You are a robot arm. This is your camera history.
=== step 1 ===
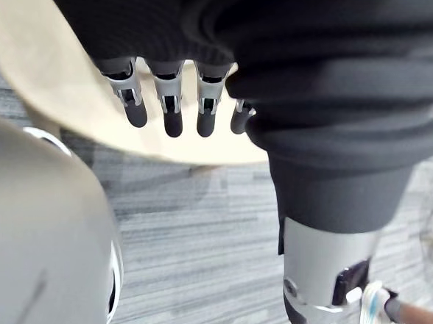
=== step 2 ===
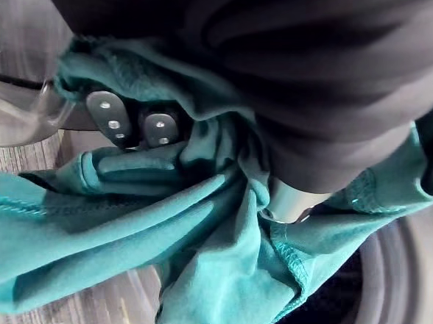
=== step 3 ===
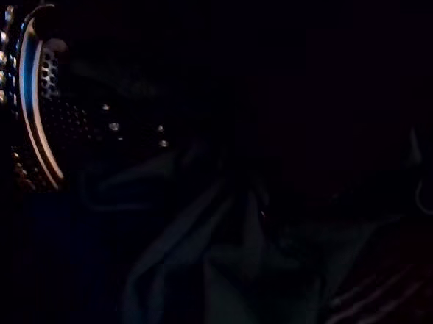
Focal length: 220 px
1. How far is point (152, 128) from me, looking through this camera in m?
Around 0.114 metres
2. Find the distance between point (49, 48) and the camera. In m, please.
Around 0.105 metres
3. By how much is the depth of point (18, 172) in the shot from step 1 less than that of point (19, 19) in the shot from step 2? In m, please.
0.061 metres
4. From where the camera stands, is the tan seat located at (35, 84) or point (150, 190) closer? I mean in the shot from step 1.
The tan seat located at (35, 84)
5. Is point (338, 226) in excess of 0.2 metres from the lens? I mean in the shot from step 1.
No
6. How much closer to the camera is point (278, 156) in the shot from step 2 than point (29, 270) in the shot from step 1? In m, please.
0.055 metres
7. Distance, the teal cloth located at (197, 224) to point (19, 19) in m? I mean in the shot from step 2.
Around 0.244 metres
